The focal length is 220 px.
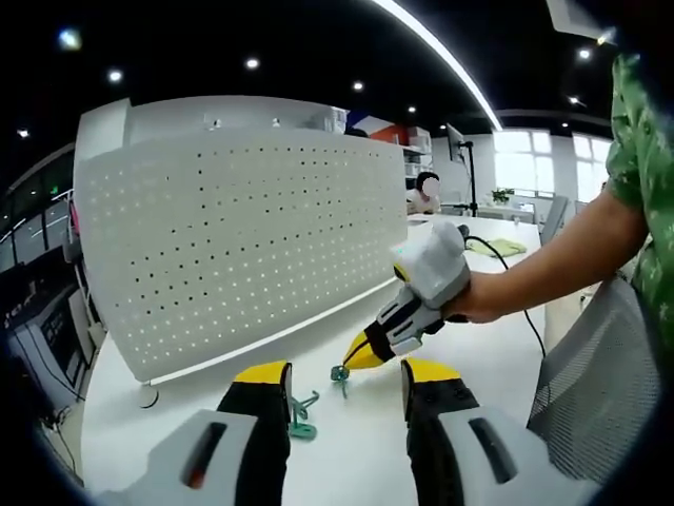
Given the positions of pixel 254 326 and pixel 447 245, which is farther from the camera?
pixel 254 326

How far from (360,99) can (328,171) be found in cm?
387.4

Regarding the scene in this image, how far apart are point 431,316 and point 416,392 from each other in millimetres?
155

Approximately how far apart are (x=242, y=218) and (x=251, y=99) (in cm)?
304.2

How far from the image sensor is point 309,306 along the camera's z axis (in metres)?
0.429

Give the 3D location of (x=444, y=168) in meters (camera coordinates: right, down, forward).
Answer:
(2.615, -2.305, 4.945)

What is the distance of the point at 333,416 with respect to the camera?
220 millimetres

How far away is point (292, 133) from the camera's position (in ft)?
1.113

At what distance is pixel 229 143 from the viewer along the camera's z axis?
274 mm

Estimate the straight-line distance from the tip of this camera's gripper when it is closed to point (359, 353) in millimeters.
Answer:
137

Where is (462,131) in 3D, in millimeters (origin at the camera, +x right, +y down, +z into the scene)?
(3168, -3349, 4552)

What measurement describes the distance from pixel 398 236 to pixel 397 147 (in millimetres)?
247

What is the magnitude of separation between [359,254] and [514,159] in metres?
5.774

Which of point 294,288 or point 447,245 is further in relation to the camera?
point 294,288

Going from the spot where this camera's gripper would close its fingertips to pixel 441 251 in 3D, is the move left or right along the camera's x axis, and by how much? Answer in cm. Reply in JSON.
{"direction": "right", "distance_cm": 9.6}

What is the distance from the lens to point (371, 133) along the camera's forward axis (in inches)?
150.07

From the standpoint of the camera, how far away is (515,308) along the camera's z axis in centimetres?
20.5

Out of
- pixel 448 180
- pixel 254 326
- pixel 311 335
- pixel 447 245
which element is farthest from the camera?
pixel 448 180

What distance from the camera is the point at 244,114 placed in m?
2.266

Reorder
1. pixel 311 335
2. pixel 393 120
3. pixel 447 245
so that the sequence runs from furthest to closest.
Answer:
1. pixel 393 120
2. pixel 311 335
3. pixel 447 245

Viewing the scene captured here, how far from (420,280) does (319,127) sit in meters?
3.109

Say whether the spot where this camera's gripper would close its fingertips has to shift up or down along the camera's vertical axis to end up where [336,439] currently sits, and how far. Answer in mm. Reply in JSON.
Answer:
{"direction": "down", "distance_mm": 150}

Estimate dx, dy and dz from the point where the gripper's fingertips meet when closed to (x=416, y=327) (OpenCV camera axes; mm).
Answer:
(81, 23, 95)

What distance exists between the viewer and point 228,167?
28.3 centimetres

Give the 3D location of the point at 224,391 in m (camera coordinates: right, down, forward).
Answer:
(-0.174, 0.197, 0.252)

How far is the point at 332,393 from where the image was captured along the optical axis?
0.258 m

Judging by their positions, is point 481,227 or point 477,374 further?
point 481,227
